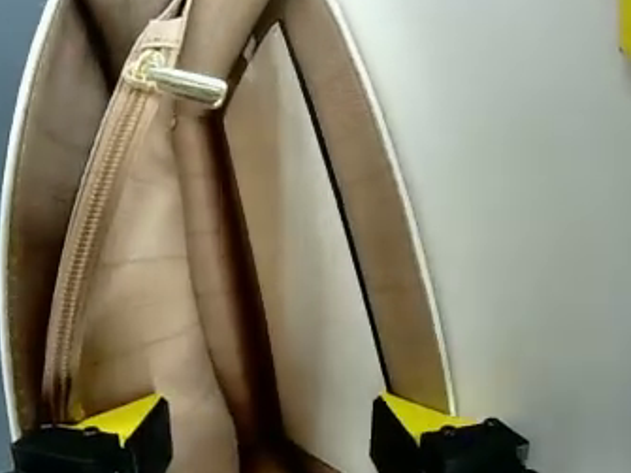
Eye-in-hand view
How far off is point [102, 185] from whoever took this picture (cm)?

7.4 cm.

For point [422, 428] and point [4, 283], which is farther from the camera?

Point [422, 428].

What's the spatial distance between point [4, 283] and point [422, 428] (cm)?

9.8 cm.

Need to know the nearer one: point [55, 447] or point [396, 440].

Point [55, 447].

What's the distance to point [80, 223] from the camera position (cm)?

7.3 cm.

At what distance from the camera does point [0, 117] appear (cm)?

13.7 cm.

